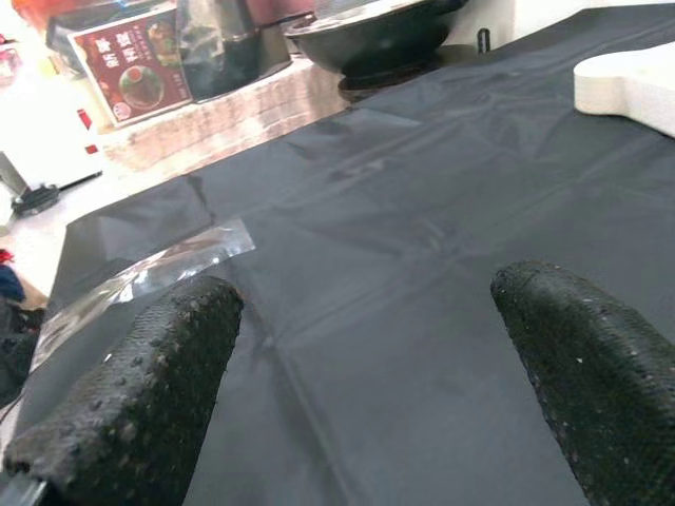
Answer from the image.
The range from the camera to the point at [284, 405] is 20 cm.
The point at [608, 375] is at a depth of 6 cm.
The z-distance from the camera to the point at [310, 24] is 88 cm.
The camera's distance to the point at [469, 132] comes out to 40 cm.
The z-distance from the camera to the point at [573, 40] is 57 cm.
